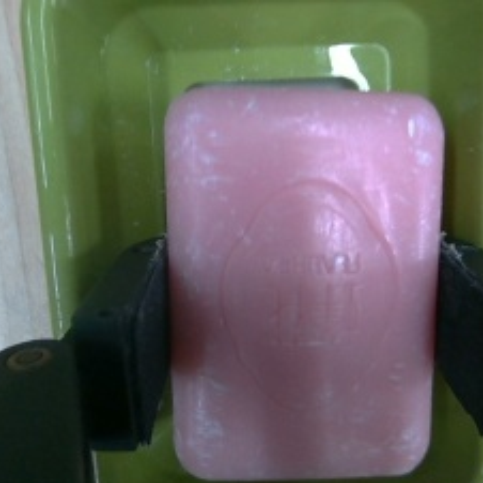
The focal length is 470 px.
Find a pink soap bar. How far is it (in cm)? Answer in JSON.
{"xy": [302, 165], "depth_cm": 6.8}
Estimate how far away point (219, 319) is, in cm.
7.2
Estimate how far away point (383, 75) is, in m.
0.10
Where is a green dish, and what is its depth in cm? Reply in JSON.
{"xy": [118, 52], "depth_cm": 9.7}
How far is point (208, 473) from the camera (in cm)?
7.8
